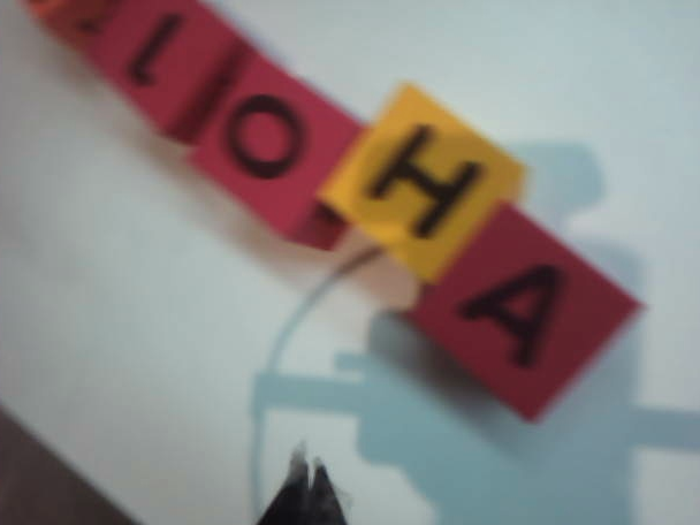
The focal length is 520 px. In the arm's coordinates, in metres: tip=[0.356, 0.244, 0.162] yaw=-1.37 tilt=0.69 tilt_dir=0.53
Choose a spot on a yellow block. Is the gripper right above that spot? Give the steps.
Yellow block: at (419, 181)
Where the gripper would land: (421, 391)
Error right in the picture ≈ 0.008 m
Error up in the picture ≈ 0.074 m
Picture right, in the arm's axes = (cos(yaw), sin(yaw)) = (cos(-1.37), sin(-1.37)) = (0.199, -0.980)
Picture up, in the arm's axes = (-sin(yaw), cos(yaw)) = (0.980, 0.199)
Move = error right × picture right + error up × picture up = 0.008 × (0.199, -0.980) + 0.074 × (0.980, 0.199) = (0.074, 0.007) m
Goal = tip + move = (0.356, 0.244) + (0.074, 0.007) = (0.430, 0.251) m
Length of the move = √(0.074² + 0.007²) = 0.074 m
Lined up (within 0.02 m)? 0.074 ≥ 0.02, so no
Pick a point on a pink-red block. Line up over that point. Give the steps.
Pink-red block: at (172, 54)
Where the gripper would land: (421, 391)
Error right in the picture ≈ -0.085 m
Error up in the picture ≈ 0.127 m
Picture right, in the arm's axes = (cos(yaw), sin(yaw)) = (cos(-1.37), sin(-1.37)) = (0.199, -0.980)
Picture up, in the arm's axes = (-sin(yaw), cos(yaw)) = (0.980, 0.199)
Move = error right × picture right + error up × picture up = -0.085 × (0.199, -0.980) + 0.127 × (0.980, 0.199) = (0.108, 0.109) m
Goal = tip + move = (0.356, 0.244) + (0.108, 0.109) = (0.464, 0.353) m
Length of the move = √(0.108² + 0.109²) = 0.153 m
Lined up already (within 0.02 m)? 0.153 ≥ 0.02, so no
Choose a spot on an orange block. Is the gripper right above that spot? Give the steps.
Orange block: at (74, 22)
Where the gripper would land: (421, 391)
Error right in the picture ≈ -0.140 m
Error up in the picture ≈ 0.152 m
Picture right, in the arm's axes = (cos(yaw), sin(yaw)) = (cos(-1.37), sin(-1.37)) = (0.199, -0.980)
Picture up, in the arm's axes = (-sin(yaw), cos(yaw)) = (0.980, 0.199)
Move = error right × picture right + error up × picture up = -0.140 × (0.199, -0.980) + 0.152 × (0.980, 0.199) = (0.121, 0.167) m
Goal = tip + move = (0.356, 0.244) + (0.121, 0.167) = (0.477, 0.411) m
Length of the move = √(0.121² + 0.167²) = 0.206 m
Lined up (within 0.02 m)? 0.206 ≥ 0.02, so no
